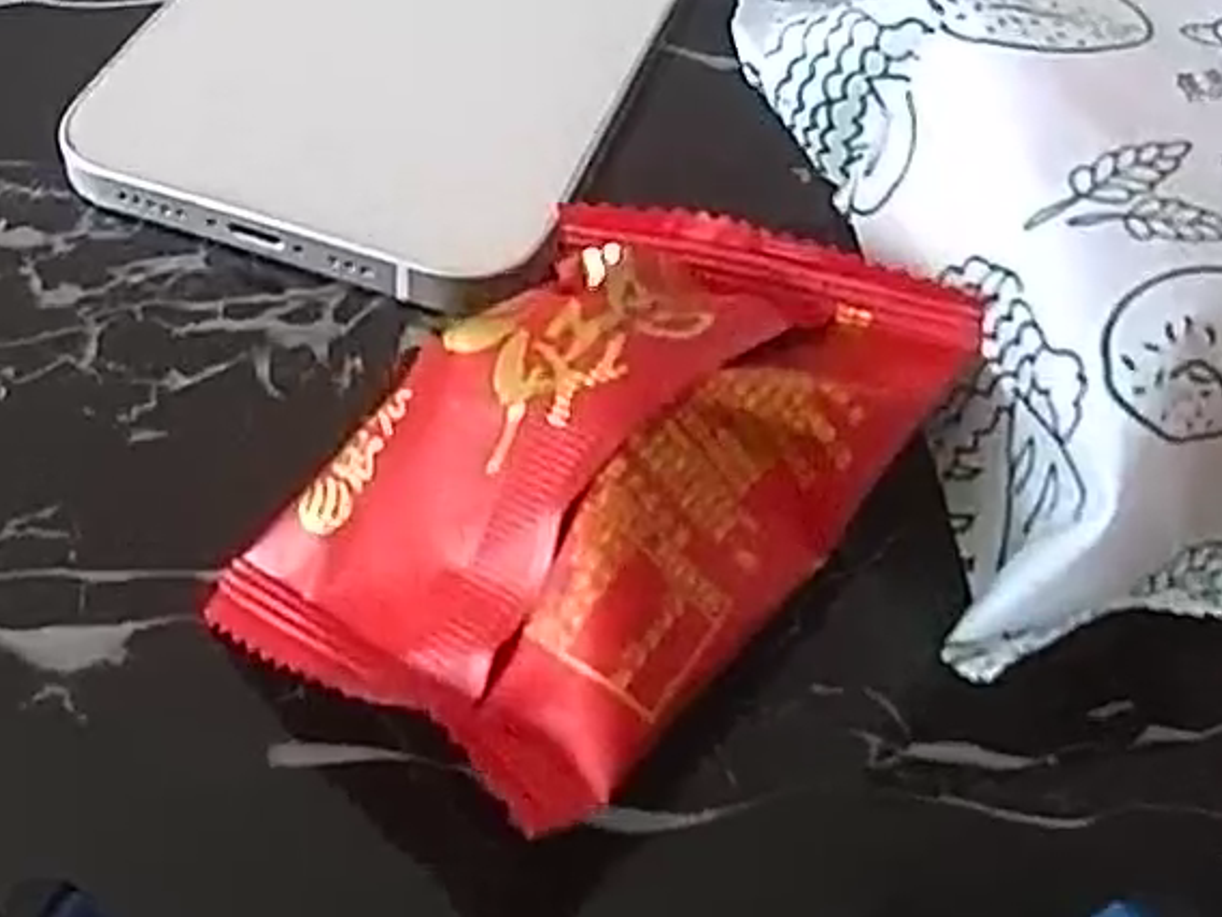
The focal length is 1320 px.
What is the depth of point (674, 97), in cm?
19.2
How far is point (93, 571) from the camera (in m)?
0.139
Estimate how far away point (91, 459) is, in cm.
14.7
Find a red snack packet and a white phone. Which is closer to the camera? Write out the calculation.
Red snack packet: at (745, 450), depth: about 12.7 cm
White phone: at (386, 91), depth: about 17.5 cm
Compare the depths: 12.7 < 17.5
Closer: red snack packet
